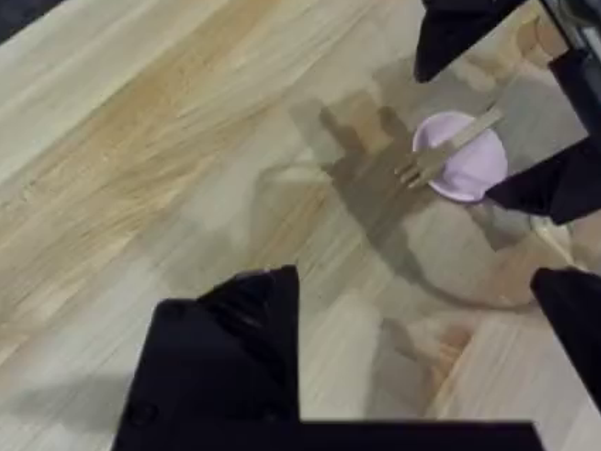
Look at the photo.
Q: Compute the depth of the plate @ (465, 160) in camera coordinates. Give it in inches.
A: 16.4 inches.
Q: Could you estimate how far the surface at (560, 194) is from the camera (inches)?
A: 12.6 inches.
Q: Depth check: is the surface at (422, 352) in front of the surface at (508, 103) from the camera's point of view? Reply YES or NO.
A: YES.
Q: What margin of depth does the surface at (402, 256) have over the surface at (127, 383) (inches)?
A: 2.6 inches.
Q: how far away is the plate @ (465, 160) from the surface at (422, 352)
Give it in inches.
A: 6.3 inches.
